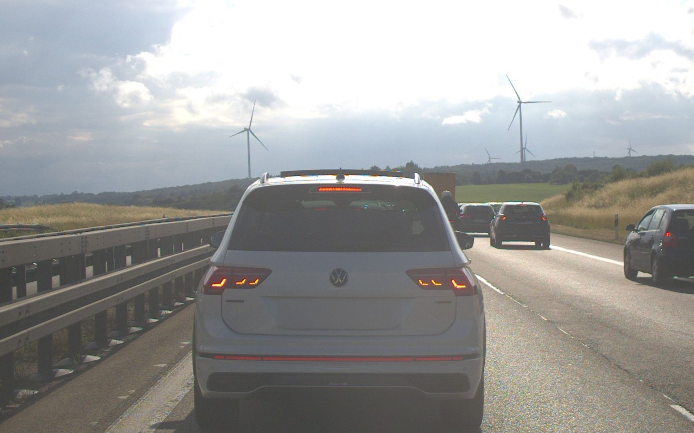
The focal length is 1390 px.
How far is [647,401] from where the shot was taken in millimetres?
10422

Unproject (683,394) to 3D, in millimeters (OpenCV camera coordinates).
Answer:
(2580, 1359, 10625)

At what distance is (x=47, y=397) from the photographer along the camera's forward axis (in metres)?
11.0

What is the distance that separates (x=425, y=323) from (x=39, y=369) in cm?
681

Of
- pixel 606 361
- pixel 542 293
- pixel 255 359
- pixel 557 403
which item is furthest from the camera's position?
pixel 542 293

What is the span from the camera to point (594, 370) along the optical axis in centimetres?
1205

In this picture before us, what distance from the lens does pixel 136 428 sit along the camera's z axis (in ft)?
29.7

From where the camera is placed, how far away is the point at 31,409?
1056 cm

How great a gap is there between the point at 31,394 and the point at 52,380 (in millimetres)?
1368

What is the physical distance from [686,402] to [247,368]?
3.76 meters

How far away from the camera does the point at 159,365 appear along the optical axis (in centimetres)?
1231

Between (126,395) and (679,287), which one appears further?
(679,287)

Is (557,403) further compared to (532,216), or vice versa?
(532,216)

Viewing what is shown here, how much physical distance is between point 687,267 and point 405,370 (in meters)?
16.7

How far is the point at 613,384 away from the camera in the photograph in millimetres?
11191

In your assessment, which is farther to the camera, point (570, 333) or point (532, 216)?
point (532, 216)

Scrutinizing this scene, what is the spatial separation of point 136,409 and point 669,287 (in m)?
15.7

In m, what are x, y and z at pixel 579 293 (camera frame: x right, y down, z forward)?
(3.62, 1.20, 21.65)

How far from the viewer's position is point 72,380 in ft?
40.2

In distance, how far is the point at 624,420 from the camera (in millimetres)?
9540

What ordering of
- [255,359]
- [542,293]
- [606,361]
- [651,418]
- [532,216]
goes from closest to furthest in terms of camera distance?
[255,359] → [651,418] → [606,361] → [542,293] → [532,216]

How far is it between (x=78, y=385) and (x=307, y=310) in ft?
14.1

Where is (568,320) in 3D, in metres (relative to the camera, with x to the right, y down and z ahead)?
(2.72, 1.27, 17.05)
